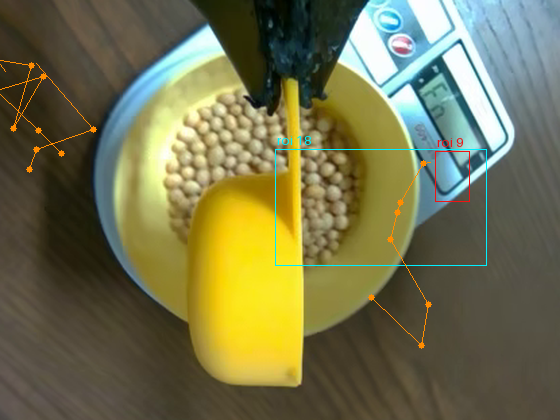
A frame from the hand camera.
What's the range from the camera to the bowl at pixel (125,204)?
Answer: Along the camera's viewing axis, the bowl at pixel (125,204) is 16.2 cm out.
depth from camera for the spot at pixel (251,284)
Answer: The depth of the spot at pixel (251,284) is 10.5 cm.
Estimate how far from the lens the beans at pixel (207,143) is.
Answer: The beans at pixel (207,143) sits 19.7 cm from the camera.
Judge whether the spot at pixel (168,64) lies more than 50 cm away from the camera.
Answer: Nope
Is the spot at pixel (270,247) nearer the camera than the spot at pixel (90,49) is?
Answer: Yep
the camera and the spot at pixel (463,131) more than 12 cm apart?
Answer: Yep
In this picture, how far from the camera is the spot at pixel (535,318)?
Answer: The depth of the spot at pixel (535,318) is 31.2 cm.
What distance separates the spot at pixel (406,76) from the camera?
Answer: Relative to the camera, the spot at pixel (406,76) sits at a depth of 22.9 cm.
